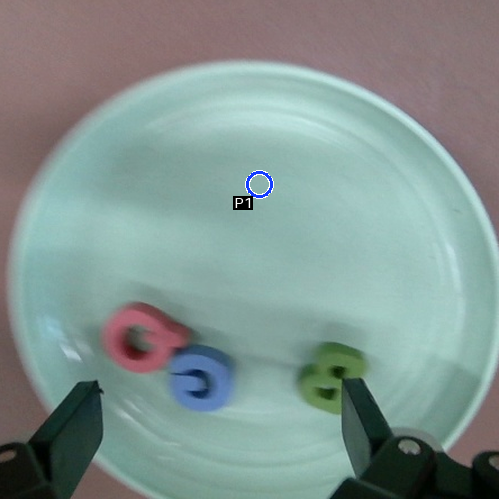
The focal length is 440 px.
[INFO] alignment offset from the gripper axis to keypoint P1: 1.5 centimeters right, then 7.6 centimeters up
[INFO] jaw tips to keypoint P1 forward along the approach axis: 2.7 centimeters
